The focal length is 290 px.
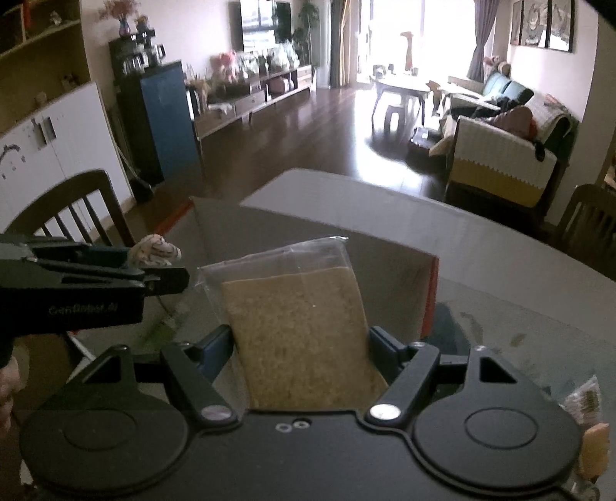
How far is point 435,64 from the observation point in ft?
10.023

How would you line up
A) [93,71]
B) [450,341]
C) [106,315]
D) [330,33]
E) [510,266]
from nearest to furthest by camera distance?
[106,315] → [450,341] → [510,266] → [93,71] → [330,33]

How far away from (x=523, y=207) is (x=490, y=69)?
2.910 metres

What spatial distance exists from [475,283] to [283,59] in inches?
140.63

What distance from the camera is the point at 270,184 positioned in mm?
522

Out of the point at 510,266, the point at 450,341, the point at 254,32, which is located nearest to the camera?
the point at 450,341

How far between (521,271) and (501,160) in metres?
1.413

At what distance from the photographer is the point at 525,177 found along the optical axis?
128.3 centimetres

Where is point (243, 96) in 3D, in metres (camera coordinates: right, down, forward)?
(-0.587, -1.661, 2.425)

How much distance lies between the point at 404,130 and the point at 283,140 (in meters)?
1.315

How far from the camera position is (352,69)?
3716 millimetres

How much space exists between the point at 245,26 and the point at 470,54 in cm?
305.9

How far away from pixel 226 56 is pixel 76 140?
184.0 cm

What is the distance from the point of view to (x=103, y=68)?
1.291 m

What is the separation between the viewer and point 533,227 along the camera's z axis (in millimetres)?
1463

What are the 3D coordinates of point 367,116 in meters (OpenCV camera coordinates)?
(0.735, -1.703, 2.915)

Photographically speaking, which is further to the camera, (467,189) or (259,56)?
(259,56)

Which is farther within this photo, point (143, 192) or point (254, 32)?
point (254, 32)

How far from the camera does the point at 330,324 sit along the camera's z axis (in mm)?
124

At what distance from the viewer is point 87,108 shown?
3.669 ft

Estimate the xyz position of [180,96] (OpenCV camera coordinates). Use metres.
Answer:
(-0.907, -1.251, 1.713)

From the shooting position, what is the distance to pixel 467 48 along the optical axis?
8.708 ft

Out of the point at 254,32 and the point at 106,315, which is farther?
the point at 254,32
